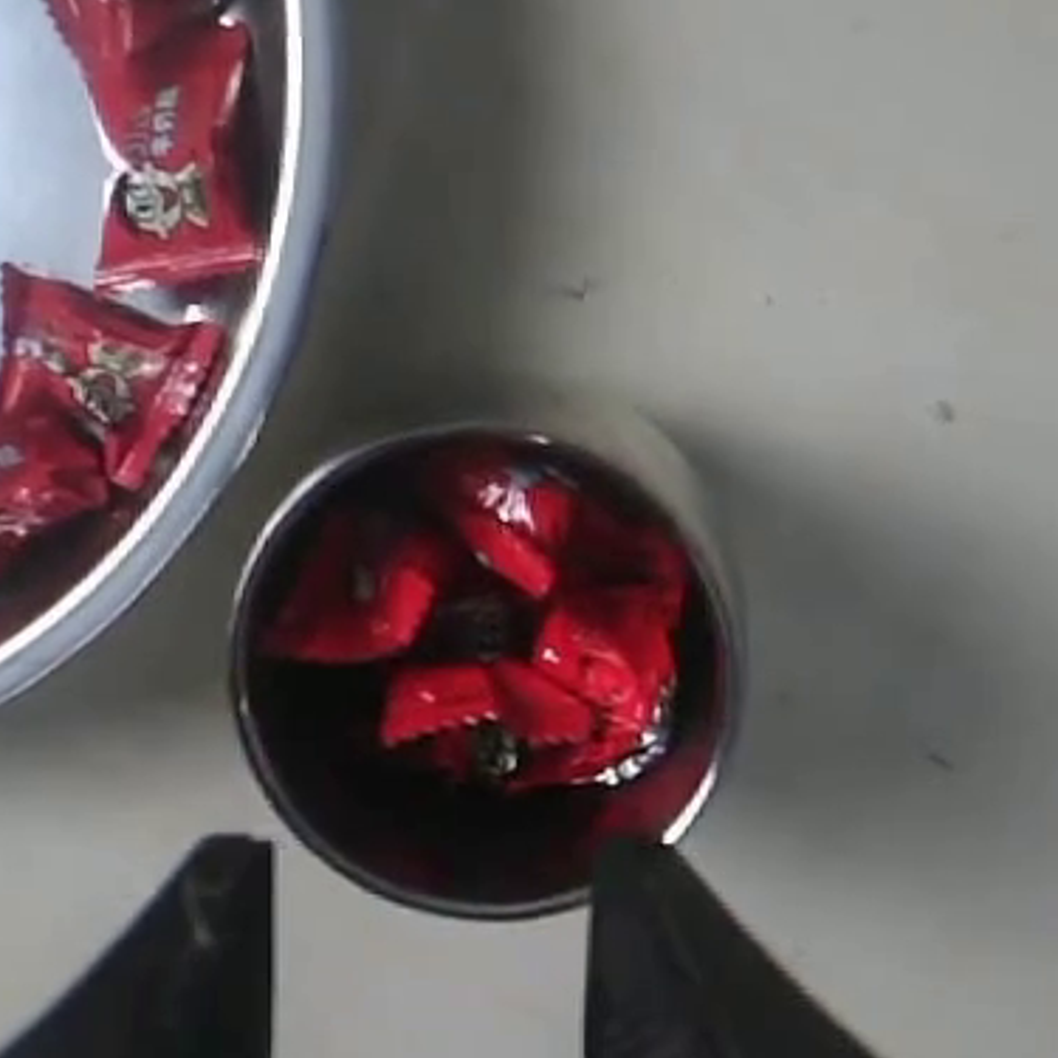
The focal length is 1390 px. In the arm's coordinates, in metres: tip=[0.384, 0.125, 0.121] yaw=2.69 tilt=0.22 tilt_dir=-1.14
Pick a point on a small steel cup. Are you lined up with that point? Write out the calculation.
Small steel cup: pixel (452, 850)
Spot straight below the gripper: (527, 674)
Offset right in the picture ~ -0.009 m
Offset up in the picture ~ -0.023 m
Picture right, in the arm's axes = (cos(yaw), sin(yaw)) = (cos(2.69), sin(2.69)) = (-0.900, 0.436)
Picture up, in the arm's axes = (-sin(yaw), cos(yaw)) = (-0.436, -0.900)
Move = offset right * picture right + offset up * picture up = -0.009 * (-0.900, 0.436) + (-0.023) * (-0.436, -0.900) = (0.018, 0.017) m
New position = tip + move = (0.384, 0.125) + (0.018, 0.017) = (0.402, 0.142) m
Distance to move = sqrt(0.018**2 + 0.017**2) = 0.025 m
Lined up (within 0.02 m)? 0.025 >= 0.02, so no
